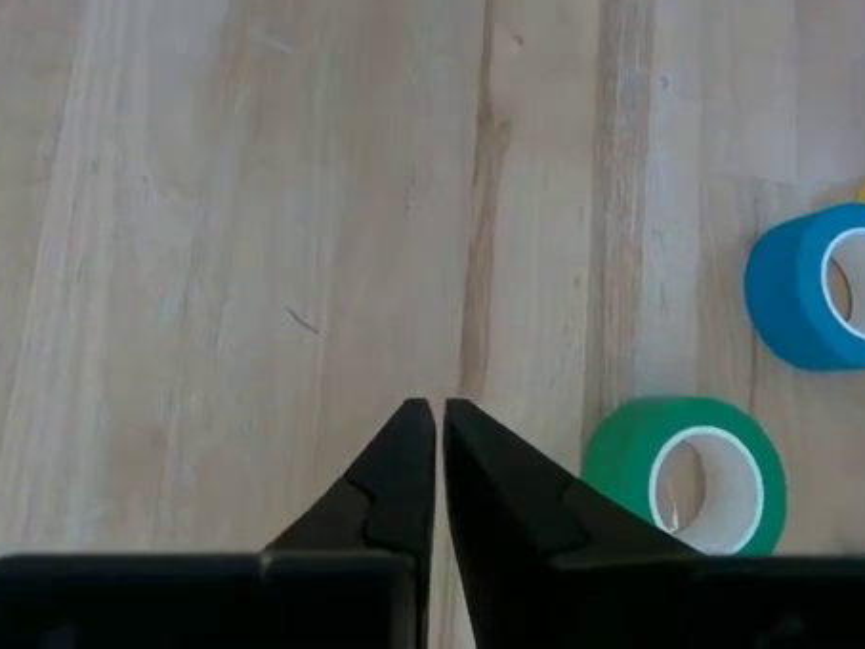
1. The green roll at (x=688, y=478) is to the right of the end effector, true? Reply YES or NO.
YES.
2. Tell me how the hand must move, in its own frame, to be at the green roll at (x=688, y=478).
10.4 centimeters to the right; 7.9 centimeters down; 9.5 centimeters forward.
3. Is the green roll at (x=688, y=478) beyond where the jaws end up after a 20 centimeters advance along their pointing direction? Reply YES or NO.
NO.
